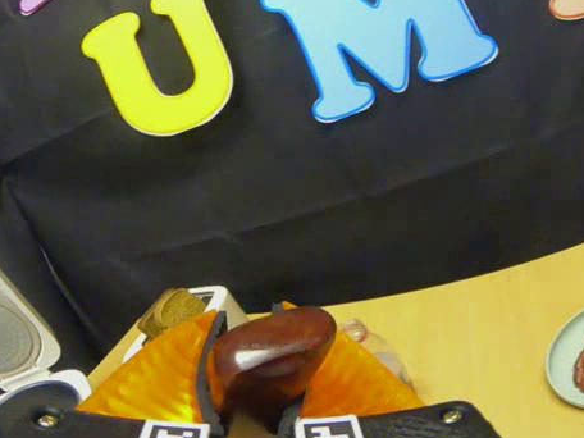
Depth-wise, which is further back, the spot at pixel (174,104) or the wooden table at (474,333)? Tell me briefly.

the spot at pixel (174,104)

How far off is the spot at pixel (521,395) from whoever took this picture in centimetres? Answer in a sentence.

Its depth is about 42.3 centimeters.

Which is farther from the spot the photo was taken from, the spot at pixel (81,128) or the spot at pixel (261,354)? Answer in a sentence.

The spot at pixel (81,128) is the farther one.

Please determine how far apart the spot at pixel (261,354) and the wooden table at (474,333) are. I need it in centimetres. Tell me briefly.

59.0 centimeters

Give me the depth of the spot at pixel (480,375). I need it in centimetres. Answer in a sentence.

I'd estimate 49.1 centimeters.

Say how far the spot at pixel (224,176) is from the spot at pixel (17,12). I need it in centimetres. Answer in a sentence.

I get 75.5 centimeters.

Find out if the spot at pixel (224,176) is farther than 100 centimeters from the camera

no

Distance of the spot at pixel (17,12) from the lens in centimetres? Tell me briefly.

Looks like 76.1 centimeters.

